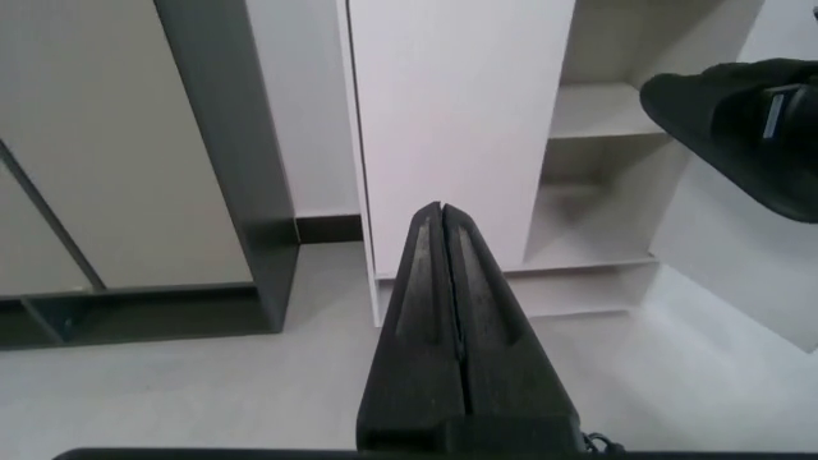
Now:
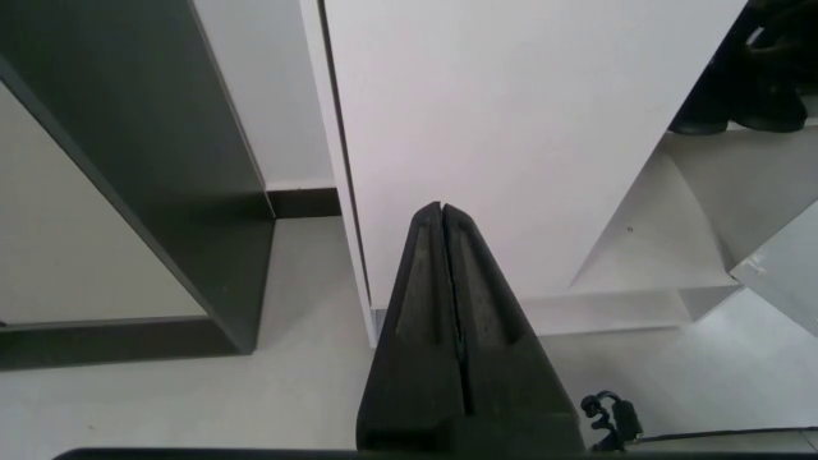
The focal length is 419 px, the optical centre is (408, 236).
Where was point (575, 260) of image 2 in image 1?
[522, 229]
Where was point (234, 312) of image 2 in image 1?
[270, 290]
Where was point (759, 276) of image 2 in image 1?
[665, 247]
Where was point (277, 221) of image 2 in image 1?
[301, 246]
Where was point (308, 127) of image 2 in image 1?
[332, 164]
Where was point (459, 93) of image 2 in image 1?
[424, 93]
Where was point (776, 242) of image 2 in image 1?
[668, 217]
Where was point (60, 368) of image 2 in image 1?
[126, 346]
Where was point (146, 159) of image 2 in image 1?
[233, 153]
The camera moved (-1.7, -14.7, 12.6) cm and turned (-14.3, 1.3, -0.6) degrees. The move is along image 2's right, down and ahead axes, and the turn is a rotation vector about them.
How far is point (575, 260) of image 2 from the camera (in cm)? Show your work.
In image 1: (522, 229)
Lens distortion: small
Corrected for the turn = (522, 229) rotated by (14.3, -1.3, 0.6) degrees = (516, 123)
Parallax in y = 123 − 260 = -137 px
Pixels from centre = 123 − 236 = -113 px
Depth = (focal length × move down − pixels from centre × move ahead) / parallax = (419 × (-14.7) − (-113) × 12.6) / (-137) = (-6159.3 − (-1423.8)) / (-137) = -4735.5 / (-137) = 34.6 cm
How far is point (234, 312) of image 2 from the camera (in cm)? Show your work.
In image 1: (270, 290)
Lens distortion: small
Corrected for the turn = (270, 290) rotated by (14.3, -1.3, 0.6) degrees = (259, 183)
Parallax in y = 183 − 312 = -129 px
Pixels from centre = 183 − 236 = -53 px
Depth = (focal length × move down − pixels from centre × move ahead) / parallax = (419 × (-14.7) − (-53) × 12.6) / (-129) = (-6159.3 − (-667.8)) / (-129) = -5491.5 / (-129) = 42.6 cm
